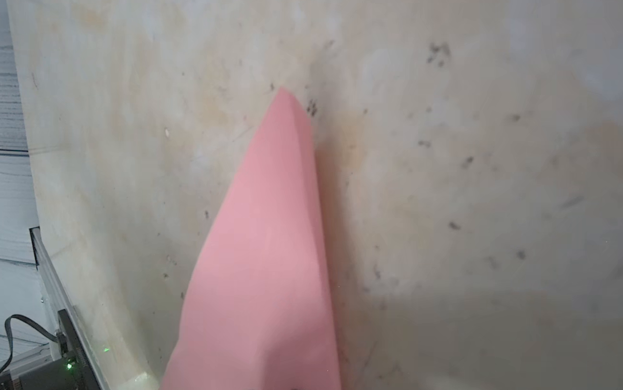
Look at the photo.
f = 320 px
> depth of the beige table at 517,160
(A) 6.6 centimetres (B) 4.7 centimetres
(A) 6.6 centimetres
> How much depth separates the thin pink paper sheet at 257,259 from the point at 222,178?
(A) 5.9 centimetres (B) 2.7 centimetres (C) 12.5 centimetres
(B) 2.7 centimetres
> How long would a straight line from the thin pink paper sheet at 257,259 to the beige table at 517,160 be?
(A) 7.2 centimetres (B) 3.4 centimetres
(A) 7.2 centimetres
